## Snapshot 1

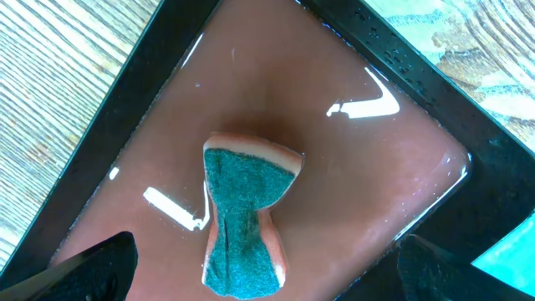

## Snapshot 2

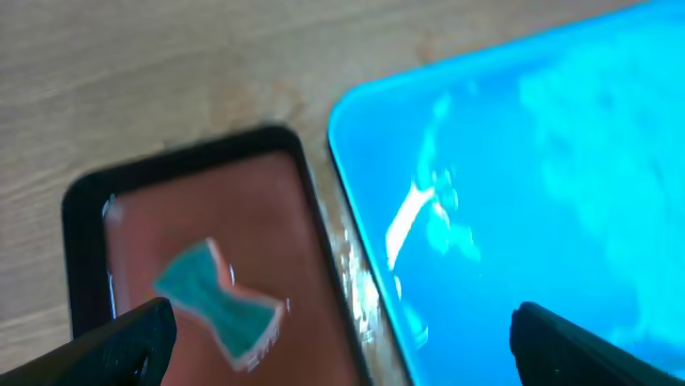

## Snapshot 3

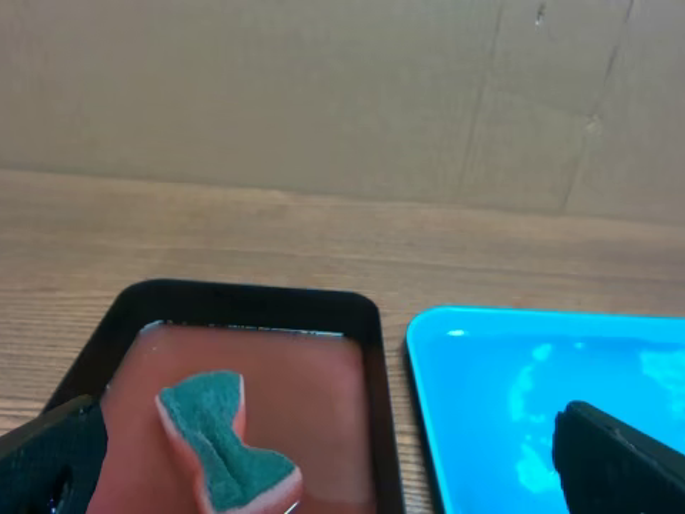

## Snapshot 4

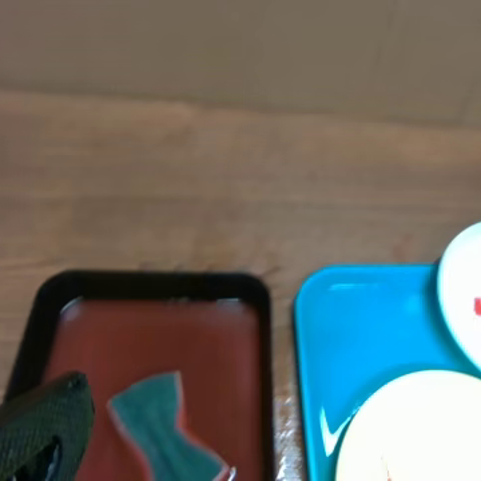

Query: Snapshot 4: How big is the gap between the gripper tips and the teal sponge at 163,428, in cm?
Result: 25.3
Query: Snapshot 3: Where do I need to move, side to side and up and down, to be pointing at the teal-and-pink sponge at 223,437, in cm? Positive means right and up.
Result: (-5.7, -12.2)
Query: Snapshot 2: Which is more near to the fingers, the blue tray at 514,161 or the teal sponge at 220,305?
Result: teal sponge
